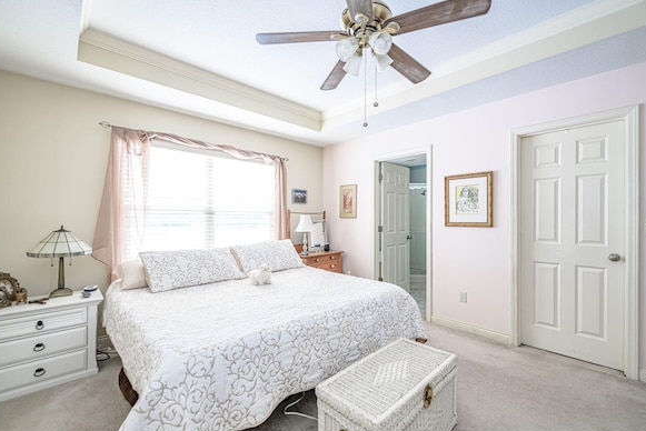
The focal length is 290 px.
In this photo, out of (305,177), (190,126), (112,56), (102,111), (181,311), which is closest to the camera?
(181,311)

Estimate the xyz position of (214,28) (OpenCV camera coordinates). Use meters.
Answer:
(-0.83, -1.42, 2.19)

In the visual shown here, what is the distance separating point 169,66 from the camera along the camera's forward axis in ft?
8.69

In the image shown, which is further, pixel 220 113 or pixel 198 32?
pixel 220 113

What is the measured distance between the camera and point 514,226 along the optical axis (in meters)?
2.81

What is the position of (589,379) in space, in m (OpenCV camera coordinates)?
(2.08, 1.28, 2.20)

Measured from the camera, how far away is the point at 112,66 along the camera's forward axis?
2387mm

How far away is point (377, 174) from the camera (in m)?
4.15

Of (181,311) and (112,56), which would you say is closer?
(181,311)

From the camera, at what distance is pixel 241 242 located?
3761 mm

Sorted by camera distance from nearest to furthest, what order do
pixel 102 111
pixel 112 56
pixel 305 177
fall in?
pixel 112 56
pixel 102 111
pixel 305 177

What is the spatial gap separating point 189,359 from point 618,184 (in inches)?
131

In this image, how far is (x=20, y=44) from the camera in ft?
6.75

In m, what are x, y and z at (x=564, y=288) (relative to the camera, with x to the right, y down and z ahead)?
(2.22, 0.67, 2.62)

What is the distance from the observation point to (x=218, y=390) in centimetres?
135

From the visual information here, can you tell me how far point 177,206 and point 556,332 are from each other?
406 cm

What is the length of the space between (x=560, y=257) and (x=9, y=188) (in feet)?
15.9

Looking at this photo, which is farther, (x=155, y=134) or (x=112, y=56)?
(x=155, y=134)

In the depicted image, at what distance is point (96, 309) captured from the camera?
2.33m

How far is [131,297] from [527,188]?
369cm

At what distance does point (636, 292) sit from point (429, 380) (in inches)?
79.4

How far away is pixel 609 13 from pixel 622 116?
802 mm

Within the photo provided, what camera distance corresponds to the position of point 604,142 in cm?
240
